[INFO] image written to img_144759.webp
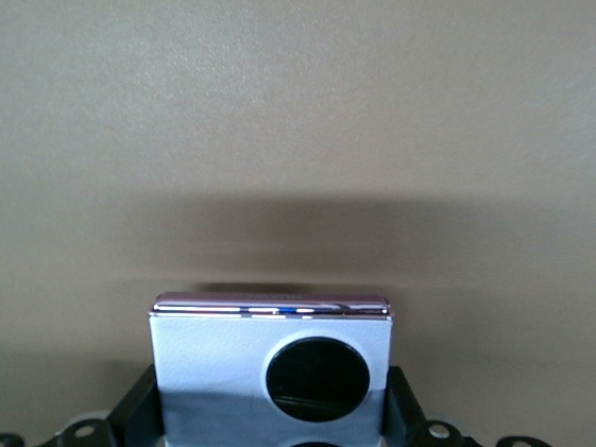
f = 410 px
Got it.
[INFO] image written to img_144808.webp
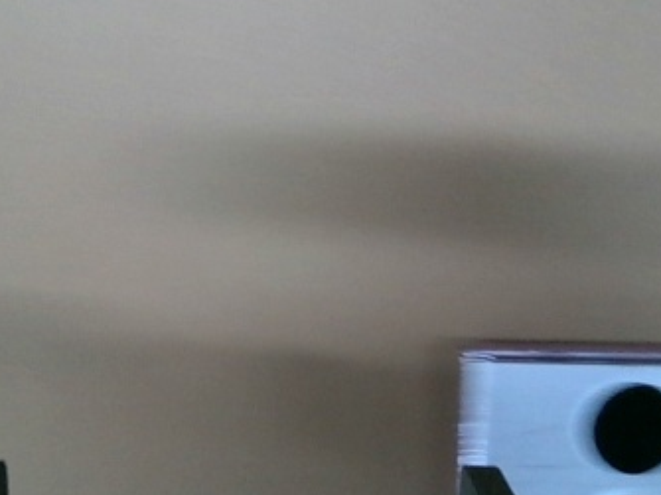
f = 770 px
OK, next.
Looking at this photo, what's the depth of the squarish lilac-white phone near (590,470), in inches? around 10.3 inches
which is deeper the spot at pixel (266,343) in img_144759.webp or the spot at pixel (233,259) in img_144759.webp the spot at pixel (233,259) in img_144759.webp
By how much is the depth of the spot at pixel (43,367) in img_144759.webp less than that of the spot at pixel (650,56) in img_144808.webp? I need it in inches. 3.0 inches
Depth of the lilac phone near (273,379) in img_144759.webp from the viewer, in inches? around 5.0 inches
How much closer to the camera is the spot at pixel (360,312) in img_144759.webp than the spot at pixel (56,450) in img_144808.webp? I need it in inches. 6.9 inches
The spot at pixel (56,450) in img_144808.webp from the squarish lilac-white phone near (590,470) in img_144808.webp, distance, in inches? around 7.7 inches
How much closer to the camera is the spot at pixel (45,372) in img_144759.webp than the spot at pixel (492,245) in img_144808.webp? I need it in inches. 3.8 inches
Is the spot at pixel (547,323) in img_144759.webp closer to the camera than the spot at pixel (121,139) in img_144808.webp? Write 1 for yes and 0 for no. 1
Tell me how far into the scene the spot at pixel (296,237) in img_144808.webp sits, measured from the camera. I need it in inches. around 10.5 inches
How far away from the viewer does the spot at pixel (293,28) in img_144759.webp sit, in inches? around 5.7 inches
